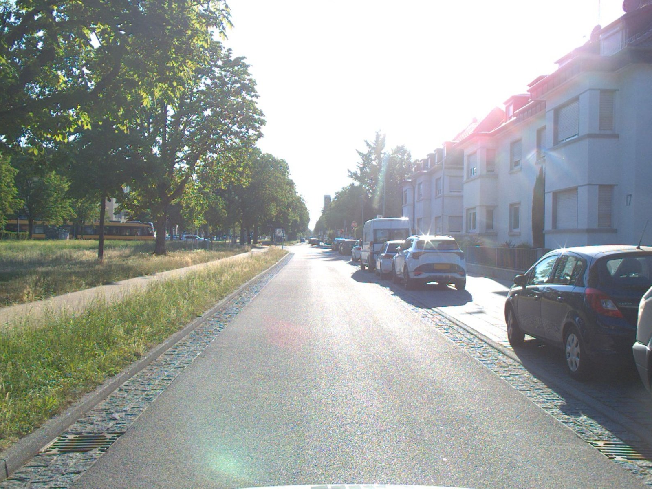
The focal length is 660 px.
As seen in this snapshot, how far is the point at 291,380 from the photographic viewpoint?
7.15m

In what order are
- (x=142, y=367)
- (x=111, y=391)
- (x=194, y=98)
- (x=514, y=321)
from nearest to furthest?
(x=111, y=391)
(x=142, y=367)
(x=514, y=321)
(x=194, y=98)

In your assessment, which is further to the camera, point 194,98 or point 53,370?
point 194,98

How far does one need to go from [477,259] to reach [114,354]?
23.8 meters

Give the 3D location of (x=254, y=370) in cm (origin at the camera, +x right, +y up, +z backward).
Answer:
(-85, -141, -776)

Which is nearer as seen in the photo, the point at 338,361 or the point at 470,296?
the point at 338,361

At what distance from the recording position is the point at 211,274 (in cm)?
1989

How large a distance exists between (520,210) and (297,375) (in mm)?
27240

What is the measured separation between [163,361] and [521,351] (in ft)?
16.3

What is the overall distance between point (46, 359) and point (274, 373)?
2474 mm

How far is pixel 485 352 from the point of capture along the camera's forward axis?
945 centimetres

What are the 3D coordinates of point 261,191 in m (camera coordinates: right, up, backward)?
(-7.24, 5.68, -74.22)

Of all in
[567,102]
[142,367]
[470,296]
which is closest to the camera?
[142,367]

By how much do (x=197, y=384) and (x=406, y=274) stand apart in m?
14.6

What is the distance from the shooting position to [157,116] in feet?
116

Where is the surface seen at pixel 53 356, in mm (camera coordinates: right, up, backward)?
(-3001, -1175, -7252)

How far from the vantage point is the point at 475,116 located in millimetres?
64380

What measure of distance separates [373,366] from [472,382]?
1.36m

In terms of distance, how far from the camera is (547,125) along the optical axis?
26.1 metres

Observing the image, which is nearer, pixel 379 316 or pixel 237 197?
pixel 379 316

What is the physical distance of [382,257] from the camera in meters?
25.8

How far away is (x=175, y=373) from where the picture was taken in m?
7.59

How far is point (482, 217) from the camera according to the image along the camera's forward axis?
120ft
